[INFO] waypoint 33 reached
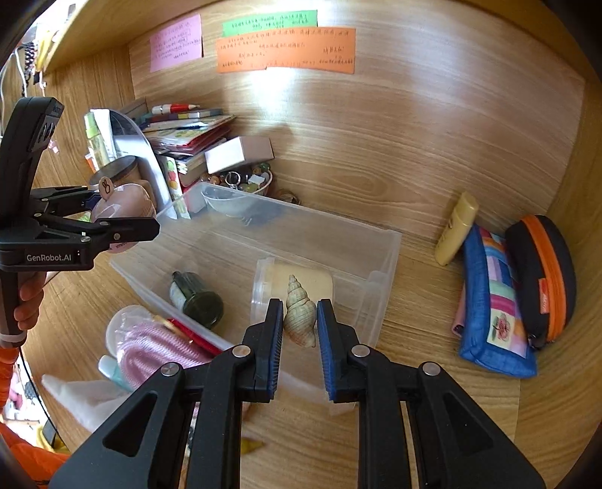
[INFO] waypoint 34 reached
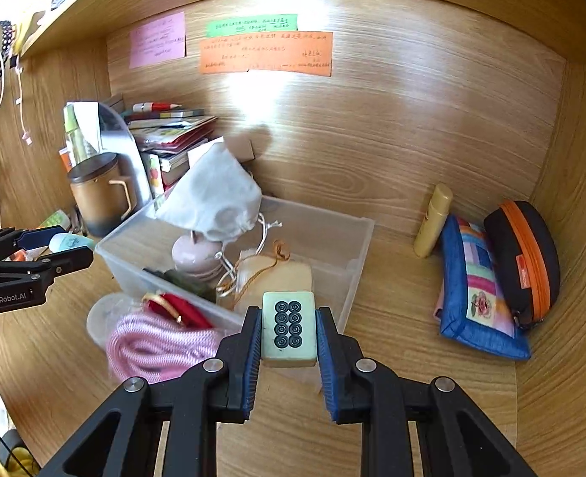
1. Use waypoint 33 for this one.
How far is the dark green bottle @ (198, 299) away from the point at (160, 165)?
23.5cm
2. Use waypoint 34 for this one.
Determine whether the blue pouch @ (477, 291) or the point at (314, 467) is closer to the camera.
The point at (314, 467)
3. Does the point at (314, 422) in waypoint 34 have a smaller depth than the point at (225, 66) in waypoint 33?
Yes
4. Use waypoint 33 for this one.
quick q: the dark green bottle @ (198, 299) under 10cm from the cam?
No
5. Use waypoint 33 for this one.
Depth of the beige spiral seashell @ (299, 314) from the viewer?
12.0cm
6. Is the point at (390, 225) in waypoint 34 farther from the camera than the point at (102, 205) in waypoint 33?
Yes
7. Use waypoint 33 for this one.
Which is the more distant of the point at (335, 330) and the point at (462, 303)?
The point at (462, 303)
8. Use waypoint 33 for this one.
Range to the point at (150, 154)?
26.2cm
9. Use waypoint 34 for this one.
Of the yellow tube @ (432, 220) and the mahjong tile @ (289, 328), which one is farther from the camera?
The yellow tube
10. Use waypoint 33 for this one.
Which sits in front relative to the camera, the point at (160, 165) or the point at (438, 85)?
The point at (438, 85)
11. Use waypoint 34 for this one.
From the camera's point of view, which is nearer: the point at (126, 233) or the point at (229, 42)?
The point at (126, 233)
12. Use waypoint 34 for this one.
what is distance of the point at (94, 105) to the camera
22.6cm
